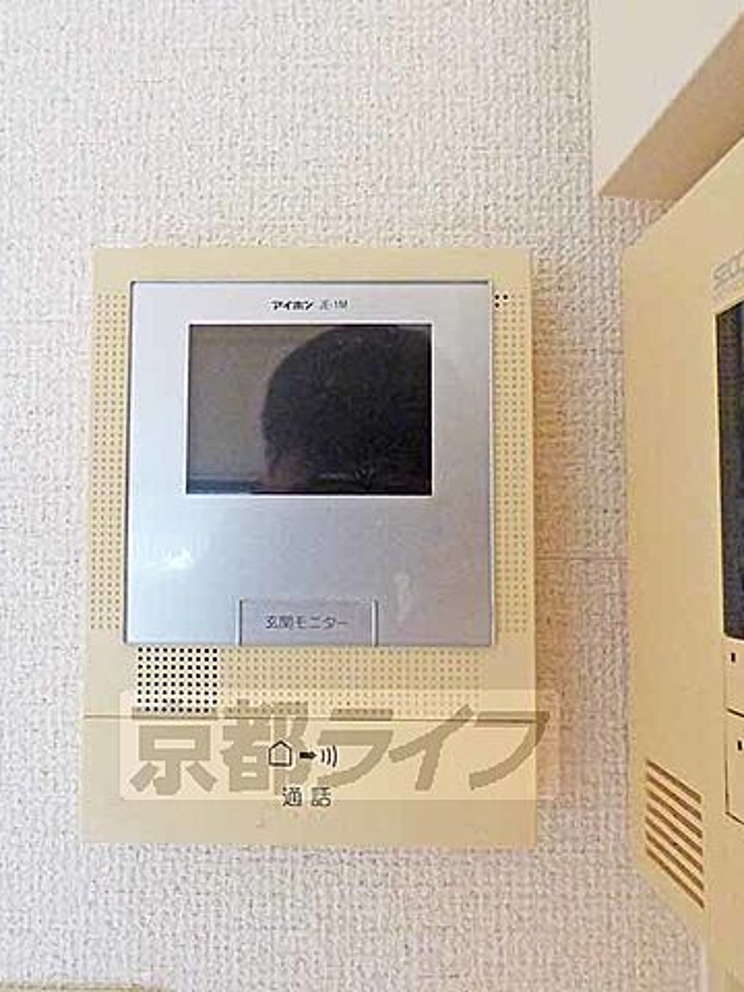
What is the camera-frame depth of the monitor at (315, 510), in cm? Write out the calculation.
Edges: (312, 247), (312, 846)
Actual span parallel to the image plane: about 20.0 cm
Apparent span = 846 - 247 = 599 px
Focal length: about 720 px
Distance from the camera = focal length * actual span / apparent span = 720 * 20.0 / 599 = 24.0 cm
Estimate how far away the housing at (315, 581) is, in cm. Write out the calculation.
Edges: (315, 246), (315, 845)
Actual span parallel to the image plane: about 20.0 cm
Apparent span = 845 - 246 = 599 px
Distance from the camera = focal length * actual span / apparent span = 720 * 20.0 / 599 = 24.0 cm
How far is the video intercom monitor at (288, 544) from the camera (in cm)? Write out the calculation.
Edges: (314, 247), (314, 846)
Actual span parallel to the image plane: about 20.0 cm
Apparent span = 846 - 247 = 599 px
Distance from the camera = focal length * actual span / apparent span = 720 * 20.0 / 599 = 24.0 cm
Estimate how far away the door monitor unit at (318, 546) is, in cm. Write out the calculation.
Edges: (314, 250), (314, 845)
Actual span parallel to the image plane: about 19.9 cm
Apparent span = 845 - 250 = 595 px
Distance from the camera = focal length * actual span / apparent span = 720 * 19.9 / 595 = 24.1 cm
